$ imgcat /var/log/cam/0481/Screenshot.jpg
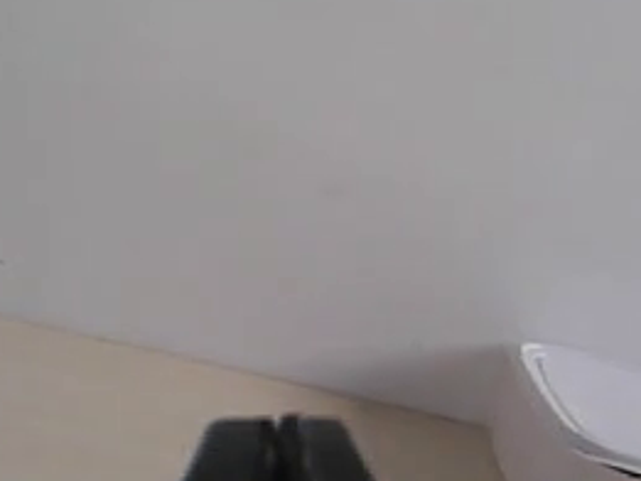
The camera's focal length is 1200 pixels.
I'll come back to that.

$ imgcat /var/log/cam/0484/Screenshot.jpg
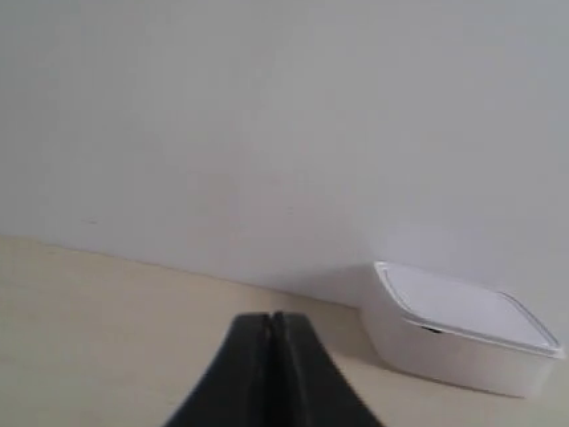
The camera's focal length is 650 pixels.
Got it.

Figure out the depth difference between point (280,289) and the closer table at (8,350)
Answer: 23.7 centimetres
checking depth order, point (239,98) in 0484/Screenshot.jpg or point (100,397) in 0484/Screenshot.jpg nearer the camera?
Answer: point (100,397) in 0484/Screenshot.jpg
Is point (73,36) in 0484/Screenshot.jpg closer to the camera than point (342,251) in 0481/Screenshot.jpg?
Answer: yes
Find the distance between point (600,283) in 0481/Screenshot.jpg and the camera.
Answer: 72.9 centimetres
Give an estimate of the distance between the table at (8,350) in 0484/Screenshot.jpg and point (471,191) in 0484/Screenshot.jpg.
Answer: 48.7 centimetres
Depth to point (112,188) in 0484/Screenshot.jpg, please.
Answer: 66.5 centimetres
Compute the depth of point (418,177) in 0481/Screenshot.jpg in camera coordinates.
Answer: 68.9 centimetres
